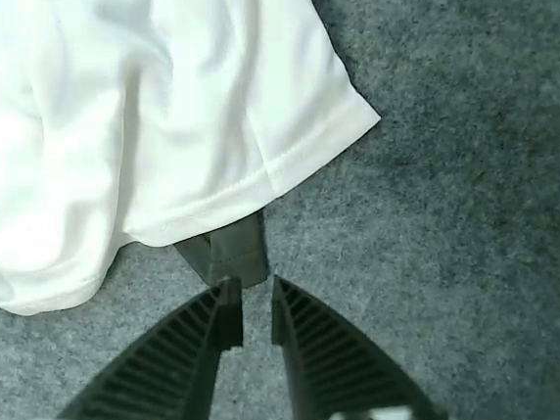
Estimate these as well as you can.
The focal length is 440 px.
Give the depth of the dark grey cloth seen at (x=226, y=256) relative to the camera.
22.8cm.
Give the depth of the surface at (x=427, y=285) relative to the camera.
23.6cm.
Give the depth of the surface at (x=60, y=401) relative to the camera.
25.7cm.
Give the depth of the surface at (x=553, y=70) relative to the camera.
22.0cm.
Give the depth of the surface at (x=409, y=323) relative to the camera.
23.8cm.
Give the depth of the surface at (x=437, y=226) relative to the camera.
23.2cm.
